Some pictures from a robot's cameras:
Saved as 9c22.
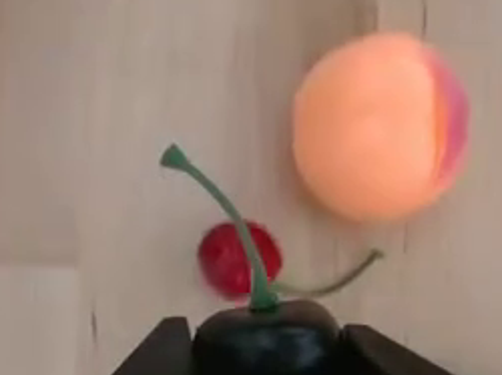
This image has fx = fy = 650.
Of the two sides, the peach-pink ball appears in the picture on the right.
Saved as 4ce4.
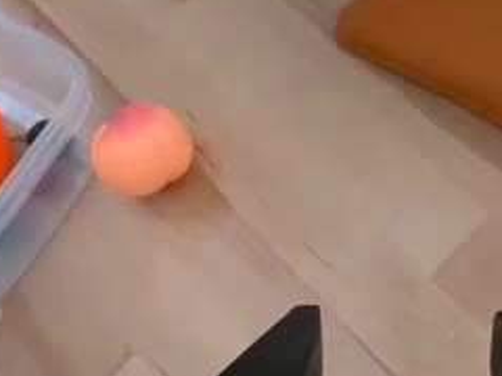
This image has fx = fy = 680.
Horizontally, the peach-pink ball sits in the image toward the left.
